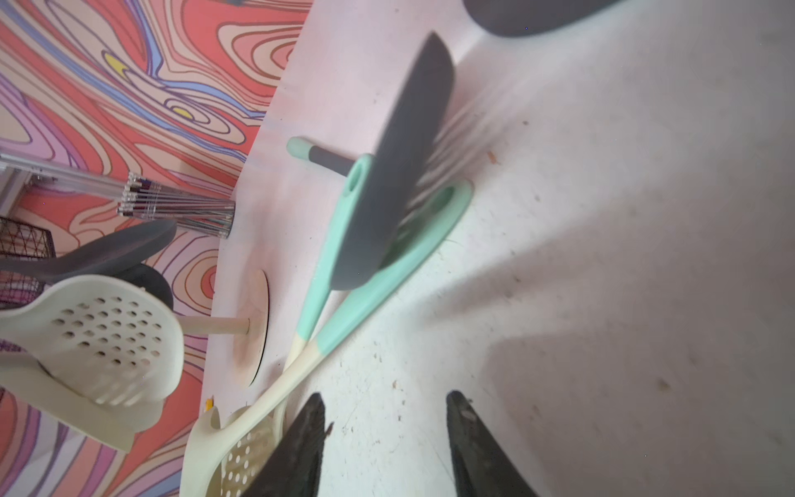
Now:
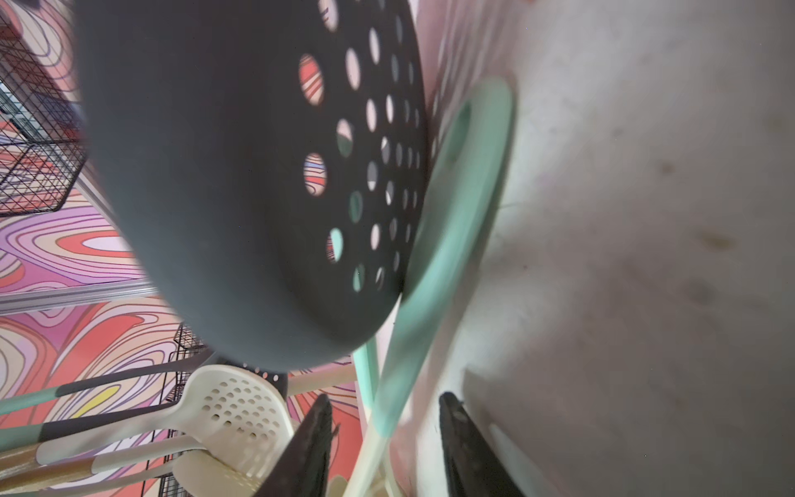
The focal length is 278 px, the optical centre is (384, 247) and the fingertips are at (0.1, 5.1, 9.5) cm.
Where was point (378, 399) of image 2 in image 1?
[316, 336]
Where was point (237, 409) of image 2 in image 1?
[105, 331]
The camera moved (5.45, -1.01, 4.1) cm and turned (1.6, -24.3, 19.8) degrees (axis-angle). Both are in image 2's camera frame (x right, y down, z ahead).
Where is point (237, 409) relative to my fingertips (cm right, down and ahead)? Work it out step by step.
Match in image 1: (105, 331)
Lens distortion: small
Without the rotation = (105, 331) rotated by (-1.6, 24.3, -19.8) degrees = (308, 372)
Disparity in x = 308 - 237 = 71 px
Pixels from centre = 308 - 384 = -76 px
Depth = (focal length · move right - pixels from centre · move ahead) / disparity = (278 · 5.45 - (-76) · 4.1) / 71 = (1515.1 - (-311.6)) / 71 = 1826.7 / 71 = 25.7 cm
Right of the camera ≈ -13.5 cm
Down from the camera ≈ 13.9 cm
From the fingertips = (right, down, depth) - fingertips = (-13.5, 13.9, 25.7) - (0.1, 5.1, 9.5) = (-13.6, 8.8, 16.2) cm
If I closed now, would that point be between the fingertips? no
